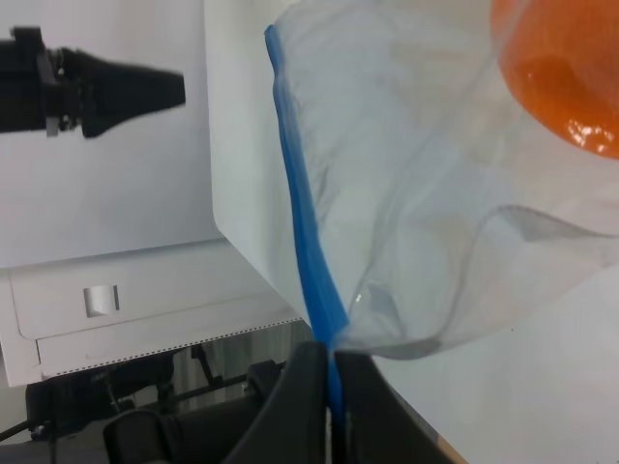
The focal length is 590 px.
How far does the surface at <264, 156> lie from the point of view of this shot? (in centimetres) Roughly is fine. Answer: About 64 centimetres
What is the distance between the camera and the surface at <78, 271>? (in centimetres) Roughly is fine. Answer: About 123 centimetres
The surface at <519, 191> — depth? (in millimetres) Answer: About 298 millimetres
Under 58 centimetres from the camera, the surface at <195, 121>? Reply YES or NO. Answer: NO
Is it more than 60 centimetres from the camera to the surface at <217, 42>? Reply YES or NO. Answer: YES
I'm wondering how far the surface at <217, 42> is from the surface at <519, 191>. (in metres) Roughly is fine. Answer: About 0.55 metres
